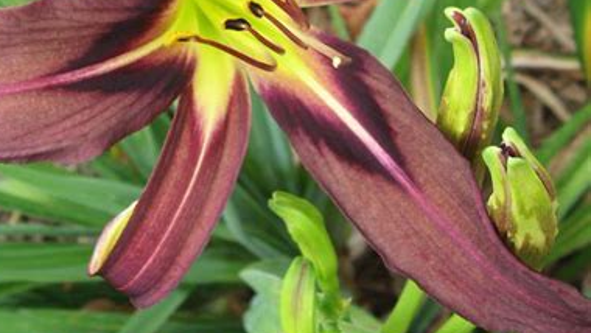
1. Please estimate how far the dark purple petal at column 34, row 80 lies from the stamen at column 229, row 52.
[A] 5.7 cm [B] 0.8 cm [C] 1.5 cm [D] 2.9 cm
[A] 5.7 cm
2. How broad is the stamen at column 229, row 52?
0.2 cm
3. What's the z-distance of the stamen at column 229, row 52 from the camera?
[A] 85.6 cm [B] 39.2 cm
[B] 39.2 cm
